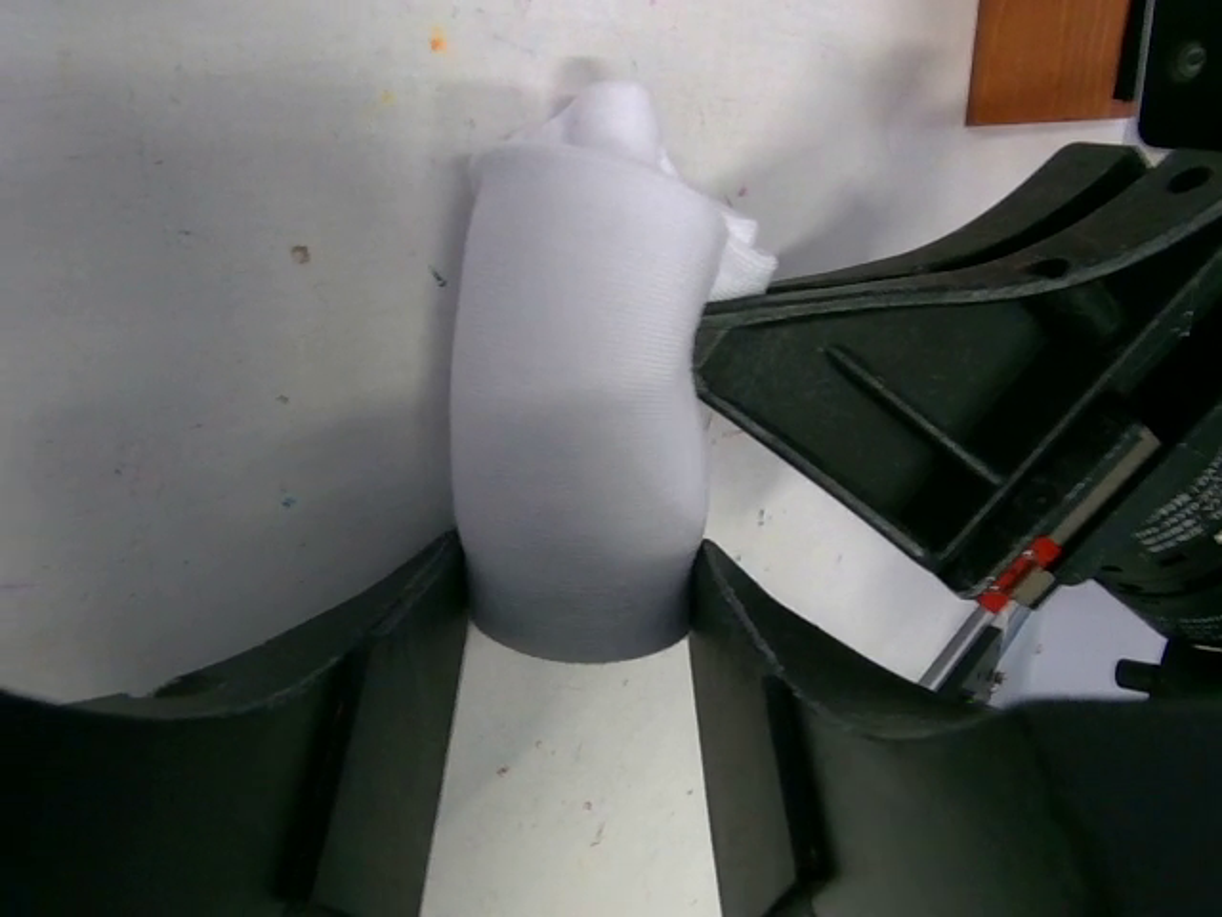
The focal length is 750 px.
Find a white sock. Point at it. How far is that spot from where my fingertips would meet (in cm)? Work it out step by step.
Where the fingertips would meet: pixel (578, 552), depth ≈ 14.9 cm
White sock: pixel (575, 383), depth ≈ 12.6 cm
Forward = object depth − fingertip depth = 12.6 − 14.9 = -2.3 cm
Right of the fingertips ≈ 0.0 cm
Down from the fingertips ≈ -3.1 cm
Distance = √(forward² + right² + down²) = √((-2.3)² + 0.0² + (-3.1)²) = 3.9 cm
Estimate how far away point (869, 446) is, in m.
0.160
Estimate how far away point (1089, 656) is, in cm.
68.9
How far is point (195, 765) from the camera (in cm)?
5.1
